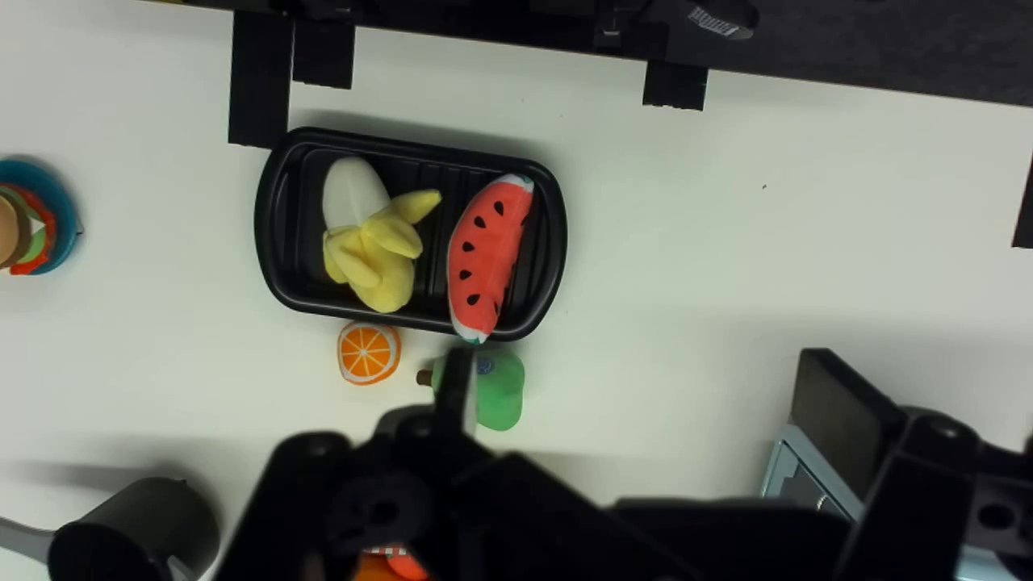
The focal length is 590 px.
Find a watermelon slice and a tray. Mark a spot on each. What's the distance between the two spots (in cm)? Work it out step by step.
Watermelon slice: at (489, 228), depth ≈ 46.3 cm
Tray: at (417, 166), depth ≈ 50.0 cm
Offset across the image ≈ 8.4 cm
Depth offset = 50.0 - 46.3 = 3.7 cm
Total distance = √(offset across the image² + depth offset²) = √(8.4² + 3.7²) = 9.2 cm
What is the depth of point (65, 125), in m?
0.504
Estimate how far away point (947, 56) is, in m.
1.180
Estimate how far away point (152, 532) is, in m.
0.502
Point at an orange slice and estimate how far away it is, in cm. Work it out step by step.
Pixel: (367, 341)
Opposite edges: (338, 353), (399, 353)
Size in pixels = 399 - 338 = 61 px
Physical size ≈ 5.2 cm
Distance = focal length · physical size / size in pixels = 590 · 5.2 / 61 = 50.3 cm
